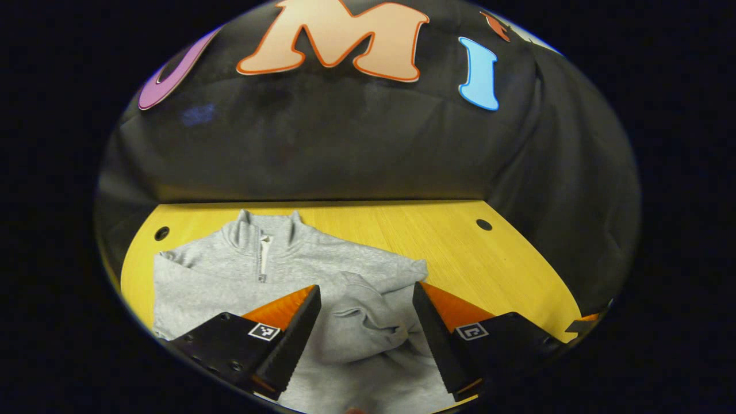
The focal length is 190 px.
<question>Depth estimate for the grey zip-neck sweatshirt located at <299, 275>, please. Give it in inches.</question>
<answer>About 10.1 inches.</answer>
